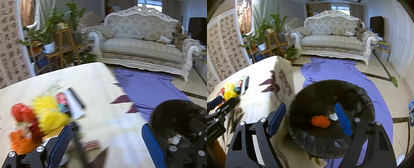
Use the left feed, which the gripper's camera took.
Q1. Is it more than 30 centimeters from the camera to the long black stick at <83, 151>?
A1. No

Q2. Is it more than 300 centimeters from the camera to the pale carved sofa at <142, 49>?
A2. No

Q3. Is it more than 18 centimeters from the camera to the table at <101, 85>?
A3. Yes

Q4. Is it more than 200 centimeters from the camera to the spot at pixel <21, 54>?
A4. No

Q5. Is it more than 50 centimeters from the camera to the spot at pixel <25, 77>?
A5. Yes

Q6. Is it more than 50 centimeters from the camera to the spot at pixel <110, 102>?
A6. No

